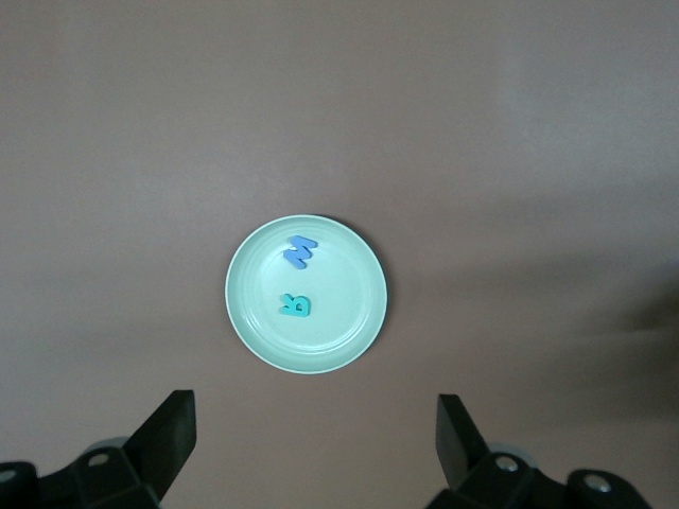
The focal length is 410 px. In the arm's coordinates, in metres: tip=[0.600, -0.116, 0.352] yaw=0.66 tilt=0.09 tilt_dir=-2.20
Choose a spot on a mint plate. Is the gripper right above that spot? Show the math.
Mint plate: at (350, 317)
Spot straight below the gripper: (358, 277)
Error right in the picture ~ -0.011 m
Error up in the picture ~ -0.051 m
Picture right, in the arm's axes = (cos(yaw), sin(yaw)) = (cos(0.66), sin(0.66)) = (0.790, 0.613)
Picture up, in the arm's axes = (-sin(yaw), cos(yaw)) = (-0.613, 0.790)
Move = error right * picture right + error up * picture up = -0.011 * (0.790, 0.613) + (-0.051) * (-0.613, 0.790) = (0.023, -0.047) m
Goal = tip + move = (0.600, -0.116) + (0.023, -0.047) = (0.623, -0.163) m
Length of the move = sqrt(0.023**2 + (-0.047)**2) = 0.052 m
Lined up (within 0.02 m)? 0.052 >= 0.02, so no
